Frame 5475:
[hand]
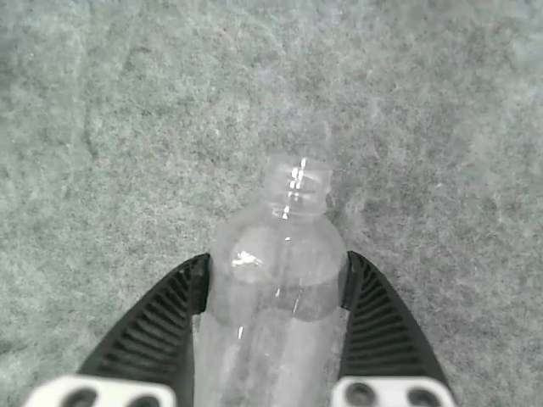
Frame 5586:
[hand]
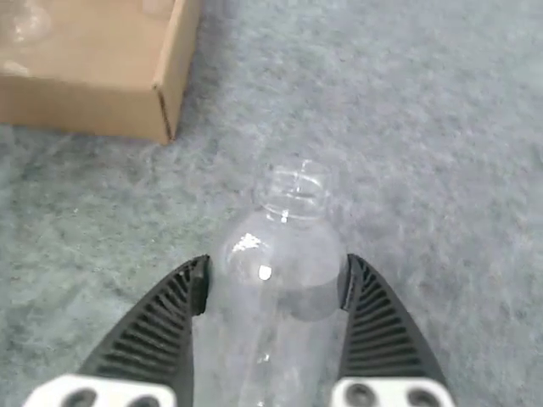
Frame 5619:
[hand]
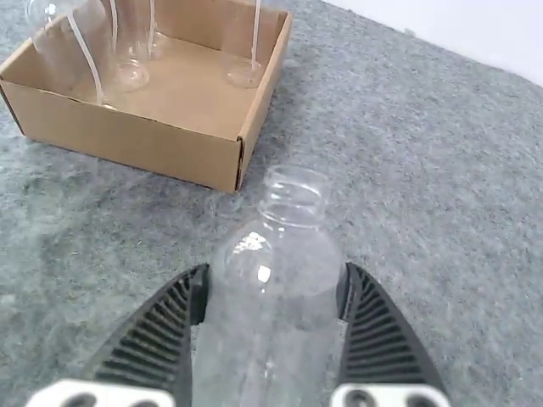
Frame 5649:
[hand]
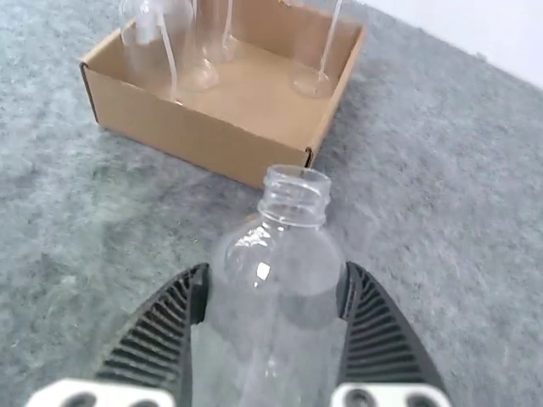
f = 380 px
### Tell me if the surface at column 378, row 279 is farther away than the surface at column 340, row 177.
nope

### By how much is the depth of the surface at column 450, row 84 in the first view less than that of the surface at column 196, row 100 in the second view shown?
11 centimetres

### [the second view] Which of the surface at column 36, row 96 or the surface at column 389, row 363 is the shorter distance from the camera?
the surface at column 389, row 363

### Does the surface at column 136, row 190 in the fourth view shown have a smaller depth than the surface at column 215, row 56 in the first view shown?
nope

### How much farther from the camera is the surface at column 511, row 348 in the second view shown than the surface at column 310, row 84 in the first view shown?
6 centimetres

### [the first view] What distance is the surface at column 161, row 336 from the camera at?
around 9 centimetres

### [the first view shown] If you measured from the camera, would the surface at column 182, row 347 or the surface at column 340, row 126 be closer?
the surface at column 182, row 347

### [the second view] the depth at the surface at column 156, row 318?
around 10 centimetres

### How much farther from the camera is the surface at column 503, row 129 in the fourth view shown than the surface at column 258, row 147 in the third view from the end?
7 centimetres

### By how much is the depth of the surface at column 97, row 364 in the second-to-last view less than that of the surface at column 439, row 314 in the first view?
8 centimetres

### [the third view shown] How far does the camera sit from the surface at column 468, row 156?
around 31 centimetres

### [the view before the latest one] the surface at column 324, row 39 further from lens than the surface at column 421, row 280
yep

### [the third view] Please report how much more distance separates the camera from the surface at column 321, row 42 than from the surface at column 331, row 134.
around 7 centimetres

